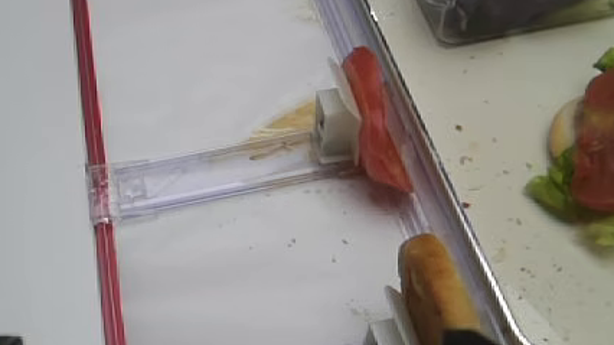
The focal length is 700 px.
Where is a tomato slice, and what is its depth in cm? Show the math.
Position in the image: (381, 159)
Edges: (353, 49), (389, 184)
Size in pixels = sqrt((389 - 353)^2 + (184 - 49)^2) = 140 px
Physical size: about 7.8 cm
Depth = focal length * physical size / size in pixels = 700 * 7.8 / 140 = 39.0 cm
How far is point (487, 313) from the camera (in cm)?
34.8
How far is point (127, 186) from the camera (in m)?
0.409
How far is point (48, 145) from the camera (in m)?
0.430
